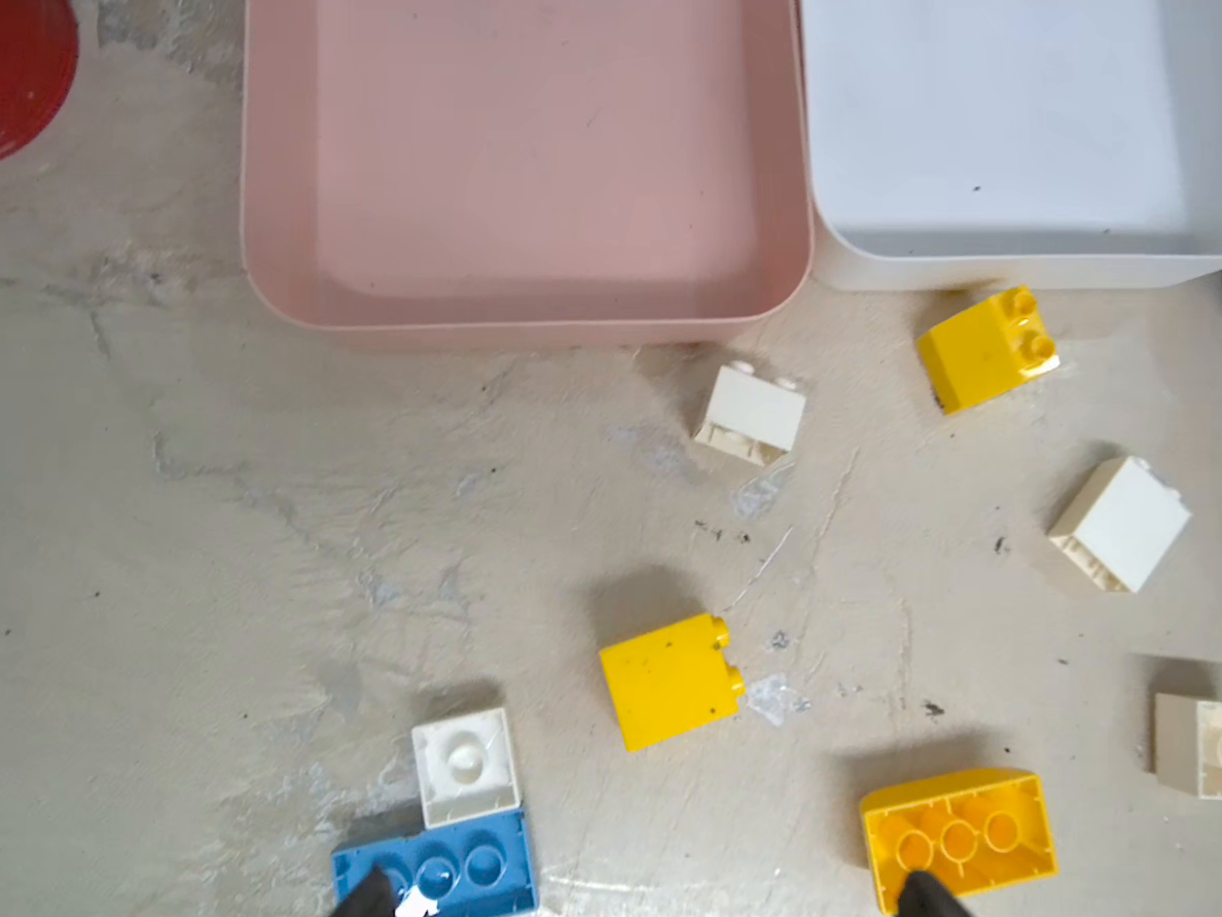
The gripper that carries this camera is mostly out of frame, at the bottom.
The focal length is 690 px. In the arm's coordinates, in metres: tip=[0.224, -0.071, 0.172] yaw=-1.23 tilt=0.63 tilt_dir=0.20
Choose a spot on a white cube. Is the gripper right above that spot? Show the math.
White cube: pixel (464, 766)
Spot straight below the gripper: (594, 731)
Error right in the picture ~ -0.044 m
Error up in the picture ~ -0.008 m
Picture right, in the arm's axes = (cos(yaw), sin(yaw)) = (cos(-1.23), sin(-1.23)) = (0.334, -0.942)
Picture up, in the arm's axes = (-sin(yaw), cos(yaw)) = (0.942, 0.334)
Move = error right * picture right + error up * picture up = -0.044 * (0.334, -0.942) + (-0.008) * (0.942, 0.334) = (-0.022, 0.039) m
Target = tip + move = (0.224, -0.071) + (-0.022, 0.039) = (0.202, -0.032) m
Length of the move = sqrt((-0.022)**2 + 0.039**2) = 0.045 m
Lined up (within 0.02 m)? 0.045 >= 0.02, so no
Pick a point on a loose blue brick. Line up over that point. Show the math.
Loose blue brick: pixel (433, 874)
Spot straight below the gripper: (594, 731)
Error right in the picture ~ -0.054 m
Error up in the picture ~ -0.041 m
Picture right, in the arm's axes = (cos(yaw), sin(yaw)) = (cos(-1.23), sin(-1.23)) = (0.334, -0.942)
Picture up, in the arm's axes = (-sin(yaw), cos(yaw)) = (0.942, 0.334)
Move = error right * picture right + error up * picture up = -0.054 * (0.334, -0.942) + (-0.041) * (0.942, 0.334) = (-0.057, 0.037) m
Target = tip + move = (0.224, -0.071) + (-0.057, 0.037) = (0.167, -0.034) m
Length of the move = sqrt((-0.057)**2 + 0.037**2) = 0.068 m
Already lined up (within 0.02 m)? 0.068 >= 0.02, so no
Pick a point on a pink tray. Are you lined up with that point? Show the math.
Pink tray: pixel (510, 125)
Spot straight below the gripper: (594, 731)
Error right in the picture ~ -0.033 m
Error up in the picture ~ 0.215 m
Picture right, in the arm's axes = (cos(yaw), sin(yaw)) = (cos(-1.23), sin(-1.23)) = (0.334, -0.942)
Picture up, in the arm's axes = (-sin(yaw), cos(yaw)) = (0.942, 0.334)
Move = error right * picture right + error up * picture up = -0.033 * (0.334, -0.942) + 0.215 * (0.942, 0.334) = (0.192, 0.103) m
Target = tip + move = (0.224, -0.071) + (0.192, 0.103) = (0.416, 0.032) m
Length of the move = sqrt(0.192**2 + 0.103**2) = 0.218 m
Lined up (within 0.02 m)? 0.218 >= 0.02, so no
